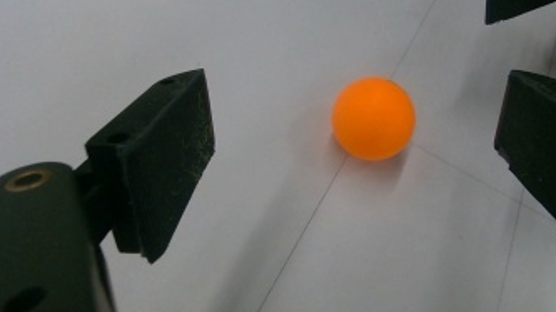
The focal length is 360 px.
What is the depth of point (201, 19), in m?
0.22
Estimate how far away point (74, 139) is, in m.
0.16
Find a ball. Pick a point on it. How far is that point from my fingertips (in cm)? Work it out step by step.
Where the fingertips would meet: at (347, 106), depth ≈ 10.8 cm
Ball: at (374, 119), depth ≈ 15.9 cm
Forward = object depth - fingertip depth = 15.9 - 10.8 = 5.1 cm
Right of the fingertips ≈ 1.4 cm
Down from the fingertips ≈ 0.3 cm
Total distance = sqrt(forward^2 + right^2 + down^2) = sqrt(5.1^2 + 1.4^2 + 0.3^2) = 5.3 cm
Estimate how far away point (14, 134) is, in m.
0.16
